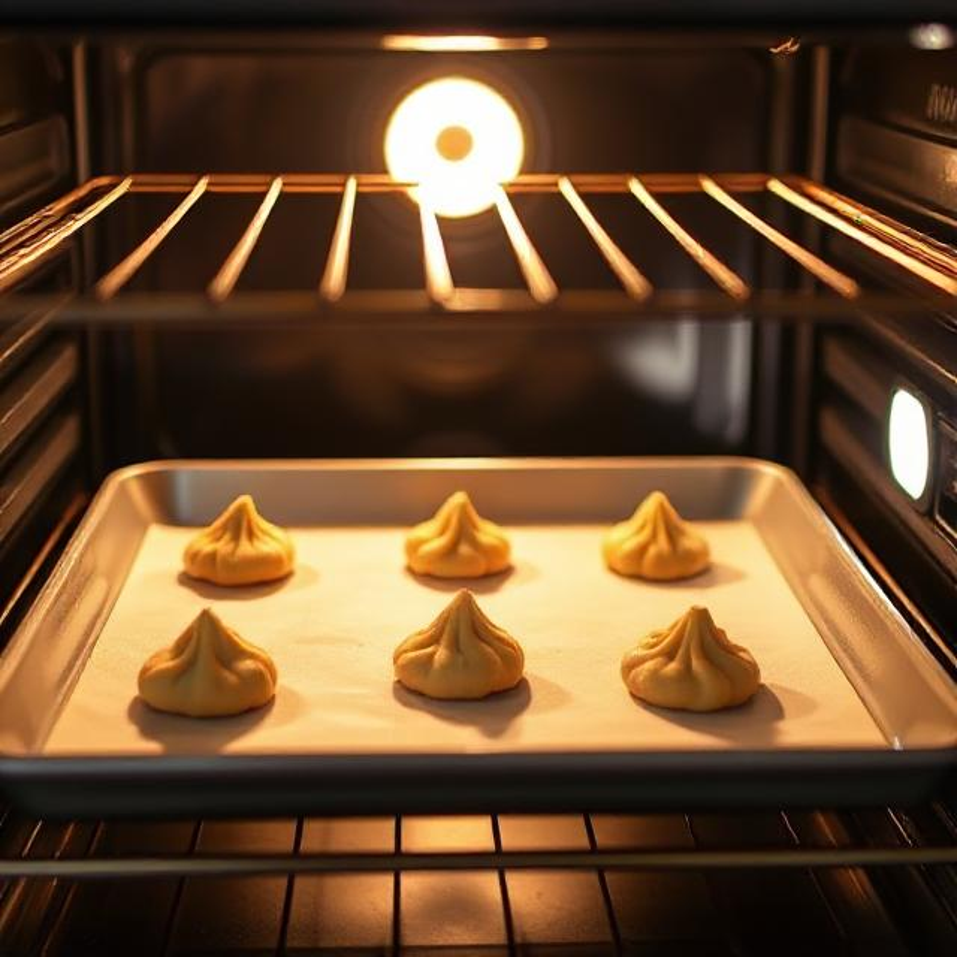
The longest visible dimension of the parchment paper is 0.4 metres.
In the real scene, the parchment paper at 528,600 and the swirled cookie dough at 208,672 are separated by 0.2 metres, point to point.
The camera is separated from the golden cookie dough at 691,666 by 1.2 metres.
